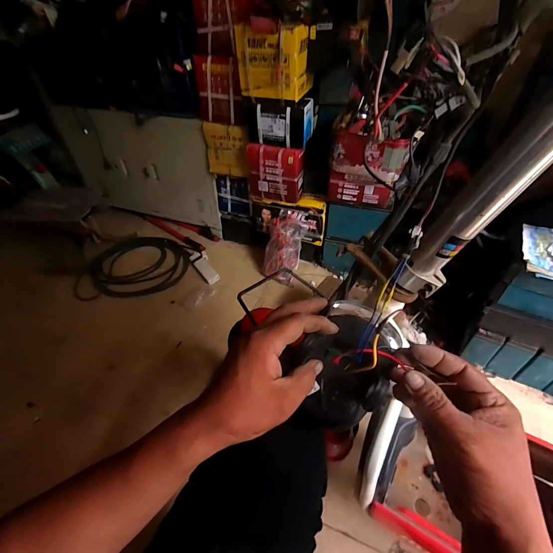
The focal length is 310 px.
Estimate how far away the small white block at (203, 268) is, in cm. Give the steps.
Endpoints: (194, 252), (214, 283)
True span: about 16.3 cm
Apparent span = sqrt((214 - 194)^2 + (283 - 252)^2) = 37 px
Depth = focal length * true span / apparent span = 310 * 16.3 / 37 = 136.6 cm
